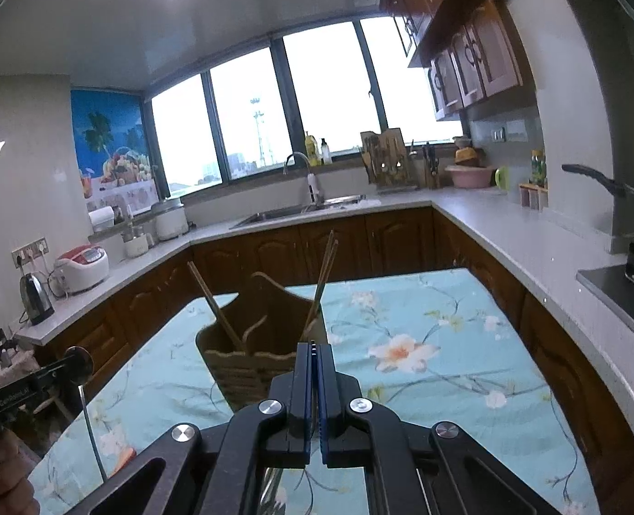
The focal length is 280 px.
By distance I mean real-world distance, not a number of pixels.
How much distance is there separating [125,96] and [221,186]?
125.3 cm

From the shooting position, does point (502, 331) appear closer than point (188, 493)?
No

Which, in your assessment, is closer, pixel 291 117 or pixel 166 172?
pixel 291 117

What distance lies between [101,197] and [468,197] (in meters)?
2.210

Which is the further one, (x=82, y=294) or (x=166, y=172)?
(x=166, y=172)

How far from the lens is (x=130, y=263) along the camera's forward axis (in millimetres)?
1314

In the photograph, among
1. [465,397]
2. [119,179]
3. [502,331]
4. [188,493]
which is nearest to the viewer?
[188,493]

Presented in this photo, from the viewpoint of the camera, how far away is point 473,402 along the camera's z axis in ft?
0.874

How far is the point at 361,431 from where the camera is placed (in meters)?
0.069

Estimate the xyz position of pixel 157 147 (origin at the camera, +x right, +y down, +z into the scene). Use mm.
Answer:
(-1353, -974, 1995)

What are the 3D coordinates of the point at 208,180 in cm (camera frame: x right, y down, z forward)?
(-84.9, -61.8, 205.4)

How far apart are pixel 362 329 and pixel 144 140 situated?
2.407m

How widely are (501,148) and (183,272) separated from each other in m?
1.967

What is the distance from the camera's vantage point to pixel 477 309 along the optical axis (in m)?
0.441

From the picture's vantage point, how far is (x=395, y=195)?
4.875 ft

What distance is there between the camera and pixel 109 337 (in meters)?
0.917

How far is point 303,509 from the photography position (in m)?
0.187

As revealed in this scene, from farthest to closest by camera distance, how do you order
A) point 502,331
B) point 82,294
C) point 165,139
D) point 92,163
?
1. point 165,139
2. point 92,163
3. point 82,294
4. point 502,331

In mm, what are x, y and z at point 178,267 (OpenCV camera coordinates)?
(-774, 47, 1440)

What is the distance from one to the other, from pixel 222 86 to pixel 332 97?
2.816 ft

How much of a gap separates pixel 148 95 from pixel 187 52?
0.619m

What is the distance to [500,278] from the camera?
57.7 cm

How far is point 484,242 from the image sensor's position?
62.8 cm
